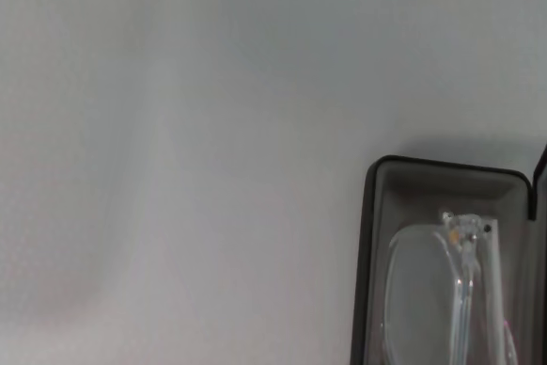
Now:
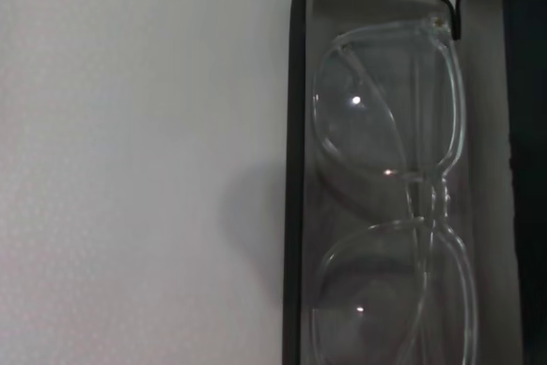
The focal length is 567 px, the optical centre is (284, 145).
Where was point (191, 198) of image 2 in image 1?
[281, 321]
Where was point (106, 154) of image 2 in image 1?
[212, 281]
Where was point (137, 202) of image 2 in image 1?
[235, 324]
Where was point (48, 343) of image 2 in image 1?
out of view
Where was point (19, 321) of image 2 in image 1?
out of view
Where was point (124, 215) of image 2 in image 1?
[224, 335]
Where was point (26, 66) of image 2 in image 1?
[154, 205]
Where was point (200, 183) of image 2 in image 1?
[290, 308]
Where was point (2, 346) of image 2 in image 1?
out of view
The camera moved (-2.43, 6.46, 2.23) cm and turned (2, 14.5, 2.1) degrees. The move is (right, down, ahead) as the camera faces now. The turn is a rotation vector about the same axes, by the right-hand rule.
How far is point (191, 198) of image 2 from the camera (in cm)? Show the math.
In image 1: (281, 321)
Lens distortion: small
With the camera's turn undone = (281, 321) rotated by (-2, -14.5, -2.1) degrees = (141, 352)
Disparity in y = 352 − 198 = 154 px
Pixels from centre = 352 − 145 = 207 px
Depth = (focal length × move down − pixels from centre × move ahead) / disparity = (567 × 6.46 − 207 × 2.23) / 154 = (3662.82 − 461.61) / 154 = 3201.21 / 154 = 20.8 cm
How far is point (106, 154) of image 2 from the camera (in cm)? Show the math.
In image 1: (212, 281)
Lens distortion: small
With the camera's turn undone = (212, 281) rotated by (-2, -14.5, -2.1) degrees = (62, 318)
Disparity in y = 318 − 154 = 164 px
Pixels from centre = 318 − 145 = 173 px
Depth = (focal length × move down − pixels from centre × move ahead) / disparity = (567 × 6.46 − 173 × 2.23) / 164 = (3662.82 − 385.79) / 164 = 3277.03 / 164 = 20.0 cm
